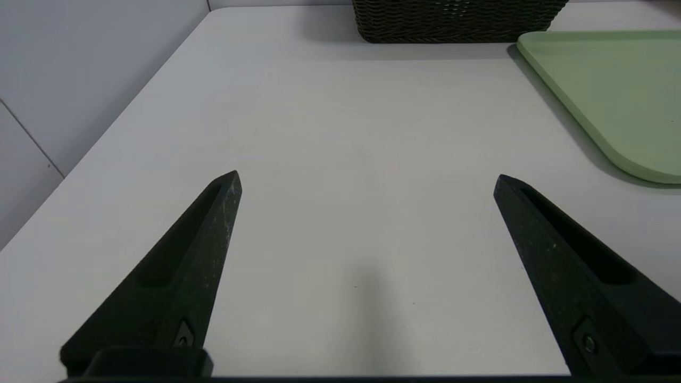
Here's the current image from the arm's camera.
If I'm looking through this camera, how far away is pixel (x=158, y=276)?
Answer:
The range from the camera to pixel (x=158, y=276) is 7.4 cm.
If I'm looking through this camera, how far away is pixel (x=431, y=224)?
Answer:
The range from the camera to pixel (x=431, y=224) is 22.5 cm.
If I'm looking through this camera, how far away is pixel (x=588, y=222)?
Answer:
The range from the camera to pixel (x=588, y=222) is 22.3 cm.
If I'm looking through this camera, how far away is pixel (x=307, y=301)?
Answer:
The range from the camera to pixel (x=307, y=301) is 18.8 cm.
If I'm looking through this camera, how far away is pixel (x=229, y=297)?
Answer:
The range from the camera to pixel (x=229, y=297) is 19.0 cm.
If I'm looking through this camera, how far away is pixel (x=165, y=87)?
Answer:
The range from the camera to pixel (x=165, y=87) is 37.1 cm.
